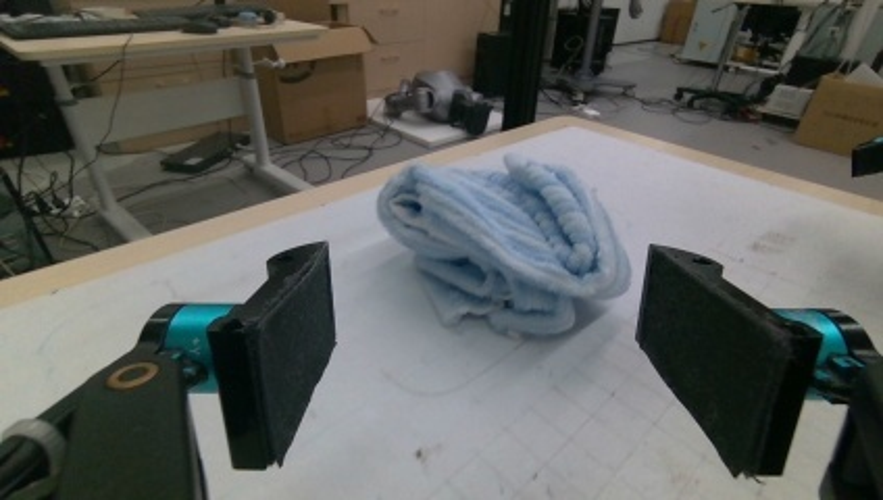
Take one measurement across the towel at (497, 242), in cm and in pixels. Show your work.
True size ≈ 12.6 cm
Edge pixels: (426, 287), (586, 187)
Apparent size = sqrt((586 - 426)^2 + (287 - 187)^2) = 189 px
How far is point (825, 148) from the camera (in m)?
2.574
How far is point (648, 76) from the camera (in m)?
3.794
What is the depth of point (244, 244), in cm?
35.0
